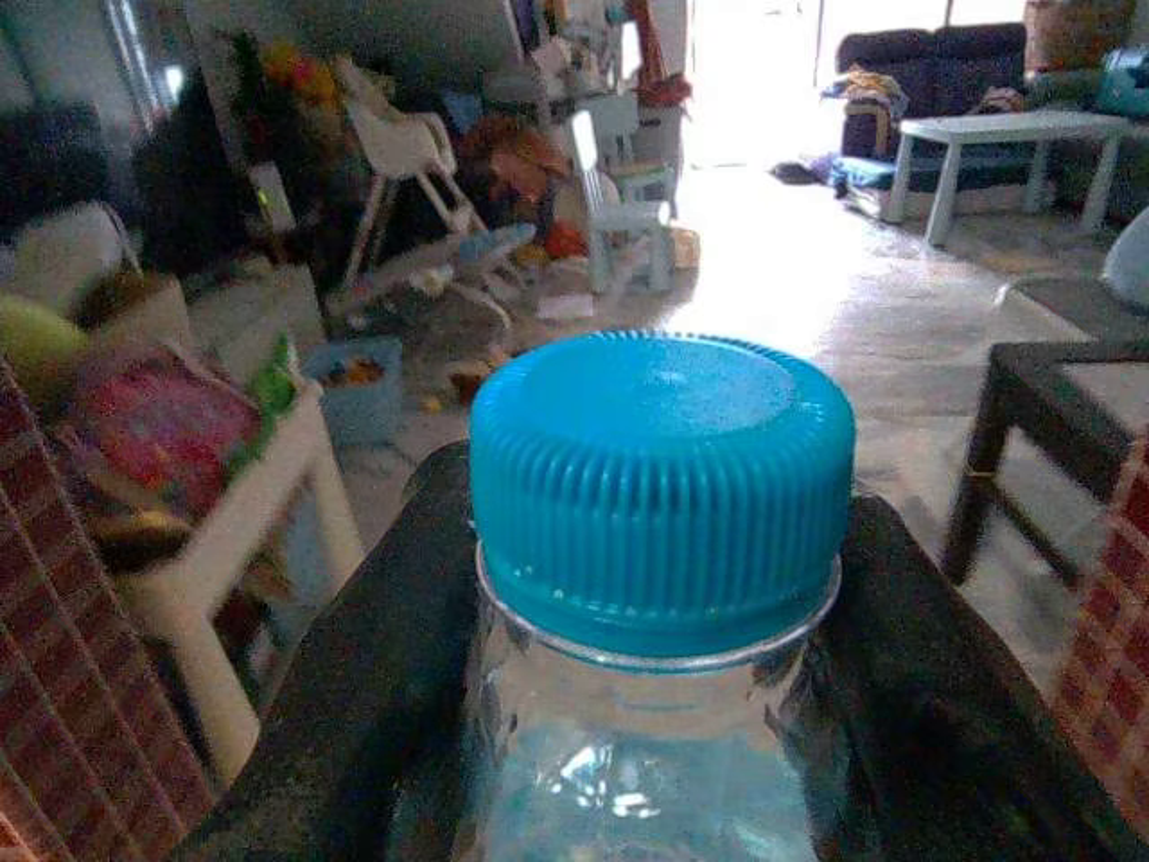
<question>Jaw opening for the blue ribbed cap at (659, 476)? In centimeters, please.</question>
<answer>Approximately 3.3 cm.</answer>
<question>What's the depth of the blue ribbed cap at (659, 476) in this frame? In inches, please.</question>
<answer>Roughly 2.3 in from the viewpoint.</answer>
